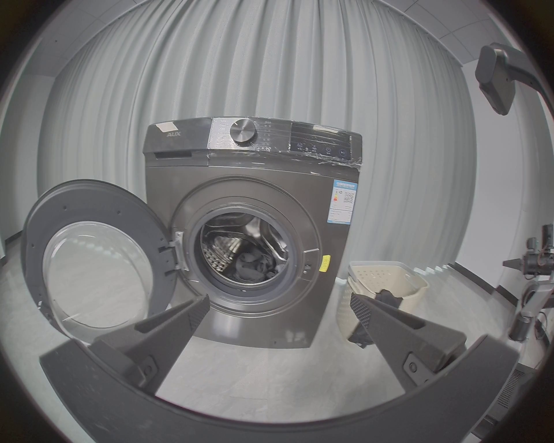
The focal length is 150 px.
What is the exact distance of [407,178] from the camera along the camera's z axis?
87.9cm

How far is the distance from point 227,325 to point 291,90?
1.256 metres

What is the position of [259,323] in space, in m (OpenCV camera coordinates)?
(-0.063, 0.371, 0.475)

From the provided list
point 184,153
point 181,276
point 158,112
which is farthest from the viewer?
point 158,112

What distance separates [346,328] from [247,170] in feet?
2.574

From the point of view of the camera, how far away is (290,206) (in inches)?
14.59

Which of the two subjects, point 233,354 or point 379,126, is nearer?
point 233,354

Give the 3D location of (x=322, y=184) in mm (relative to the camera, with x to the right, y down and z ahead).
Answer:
(110, -88, 347)

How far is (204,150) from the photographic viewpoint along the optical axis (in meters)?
0.314

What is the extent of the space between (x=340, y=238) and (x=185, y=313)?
0.393 meters

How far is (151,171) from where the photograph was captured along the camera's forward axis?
332 millimetres

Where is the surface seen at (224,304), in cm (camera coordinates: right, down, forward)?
(-18.1, 29.4, 46.3)

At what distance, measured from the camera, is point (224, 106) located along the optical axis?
732 mm

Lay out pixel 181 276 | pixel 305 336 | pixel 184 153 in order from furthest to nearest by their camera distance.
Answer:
pixel 305 336 > pixel 181 276 > pixel 184 153

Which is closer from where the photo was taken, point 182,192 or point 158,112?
point 182,192

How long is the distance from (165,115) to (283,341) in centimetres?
138.7

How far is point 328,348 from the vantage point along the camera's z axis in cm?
54.4

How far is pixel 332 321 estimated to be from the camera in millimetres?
701

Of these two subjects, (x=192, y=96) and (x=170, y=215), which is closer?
(x=170, y=215)

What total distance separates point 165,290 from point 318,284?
459 millimetres

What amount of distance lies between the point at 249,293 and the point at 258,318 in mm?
98

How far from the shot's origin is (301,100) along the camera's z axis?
74.9 centimetres

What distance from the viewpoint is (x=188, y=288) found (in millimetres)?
437
